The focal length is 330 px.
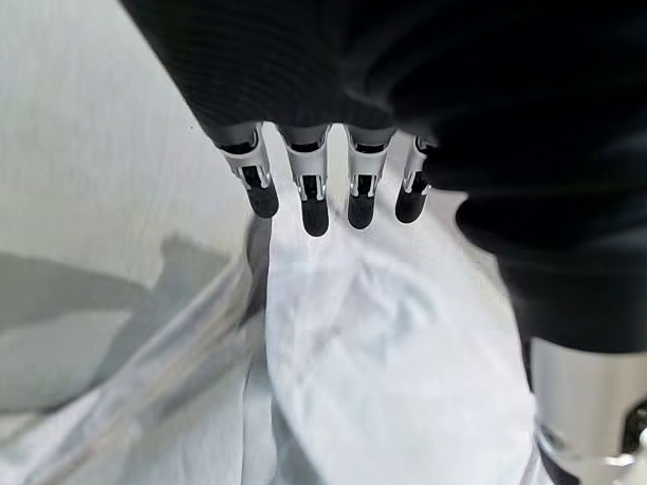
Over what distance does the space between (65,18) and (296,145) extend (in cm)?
16.4

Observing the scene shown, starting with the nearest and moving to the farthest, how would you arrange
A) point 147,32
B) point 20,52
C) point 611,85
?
point 611,85 → point 147,32 → point 20,52

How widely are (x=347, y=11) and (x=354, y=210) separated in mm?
129

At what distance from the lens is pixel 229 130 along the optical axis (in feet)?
0.330

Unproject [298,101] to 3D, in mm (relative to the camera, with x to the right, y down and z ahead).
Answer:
(-5, -31, 76)

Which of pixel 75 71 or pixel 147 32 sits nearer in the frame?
pixel 147 32

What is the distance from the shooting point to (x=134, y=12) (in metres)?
0.061

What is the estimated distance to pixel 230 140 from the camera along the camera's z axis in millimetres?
110

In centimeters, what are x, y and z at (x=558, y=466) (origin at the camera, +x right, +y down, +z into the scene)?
(5.1, 4.9, 6.7)

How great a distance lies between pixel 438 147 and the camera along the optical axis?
62 millimetres

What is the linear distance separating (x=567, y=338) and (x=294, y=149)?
109mm

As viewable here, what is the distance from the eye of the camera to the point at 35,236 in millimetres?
199

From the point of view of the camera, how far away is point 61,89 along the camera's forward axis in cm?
19.5

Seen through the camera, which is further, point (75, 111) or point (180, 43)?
point (75, 111)

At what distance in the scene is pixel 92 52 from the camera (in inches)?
7.88

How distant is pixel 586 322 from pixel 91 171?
252mm

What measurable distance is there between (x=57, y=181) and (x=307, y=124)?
19.2cm

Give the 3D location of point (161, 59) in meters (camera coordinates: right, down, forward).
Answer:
(-0.032, -0.037, 0.070)

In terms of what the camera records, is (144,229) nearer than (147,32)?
No

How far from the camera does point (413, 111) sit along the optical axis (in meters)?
0.059

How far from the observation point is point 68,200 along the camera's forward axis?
20.8 cm

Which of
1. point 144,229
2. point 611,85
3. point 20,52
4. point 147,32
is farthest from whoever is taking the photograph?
point 144,229

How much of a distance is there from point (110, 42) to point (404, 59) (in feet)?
0.725
